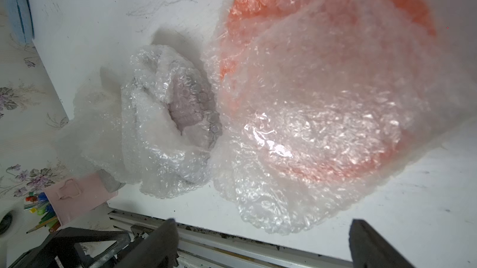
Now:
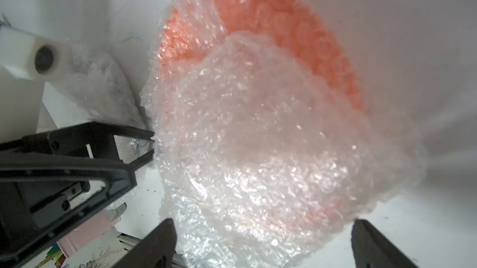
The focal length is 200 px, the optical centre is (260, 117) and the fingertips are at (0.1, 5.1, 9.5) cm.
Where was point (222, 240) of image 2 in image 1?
[276, 184]
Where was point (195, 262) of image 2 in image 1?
[247, 204]
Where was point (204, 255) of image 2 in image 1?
[257, 198]
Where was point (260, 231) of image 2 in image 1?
[313, 176]
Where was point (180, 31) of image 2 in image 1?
out of view
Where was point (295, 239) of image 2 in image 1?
[350, 183]
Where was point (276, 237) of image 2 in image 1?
[328, 184]
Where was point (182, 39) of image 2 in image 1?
out of view
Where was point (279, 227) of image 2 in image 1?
[336, 172]
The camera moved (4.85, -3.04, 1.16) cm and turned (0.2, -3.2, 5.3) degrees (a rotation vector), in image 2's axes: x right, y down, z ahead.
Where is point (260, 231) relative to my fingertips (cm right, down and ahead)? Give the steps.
In image 1: (313, 176)
Lens distortion: small
Corrected for the turn = (313, 176) rotated by (-0.2, 3.2, -5.3) degrees = (331, 172)
Parallax in x = 331 - 260 = 71 px
Pixels from centre = 331 - 260 = 71 px
Depth = (focal length × move right - pixels from centre × move ahead) / parallax = (200 × 4.85 - 71 × 1.16) / 71 = (970 - 82.36) / 71 = 887.64 / 71 = 12.5 cm
Right of the camera ≈ 0.0 cm
Down from the camera ≈ 6.7 cm
Offset = (right, down, depth) - fingertips = (0.0, 6.7, 12.5) - (0.1, 5.1, 9.5) = (-0.1, 1.6, 3.0) cm
Between the fingers? no
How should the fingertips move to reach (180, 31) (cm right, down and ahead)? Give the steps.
In image 1: out of view, so can't triangulate
Depth by eye ≈ 11.6 cm
Right of the camera ≈ -4.7 cm
Down from the camera ≈ -4.7 cm
Offset = (right, down, depth) - fingertips = (-4.7, -4.7, 11.6) - (0.1, 5.1, 9.5) = (-4.8, -9.8, 2.1) cm
Between the fingers? no
